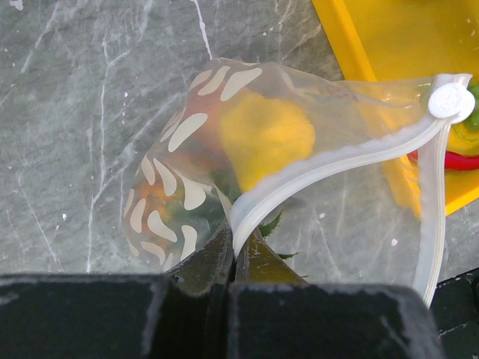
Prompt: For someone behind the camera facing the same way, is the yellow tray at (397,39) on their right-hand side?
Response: yes

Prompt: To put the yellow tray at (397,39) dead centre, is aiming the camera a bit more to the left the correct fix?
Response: no

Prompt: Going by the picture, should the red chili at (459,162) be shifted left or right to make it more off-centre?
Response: right

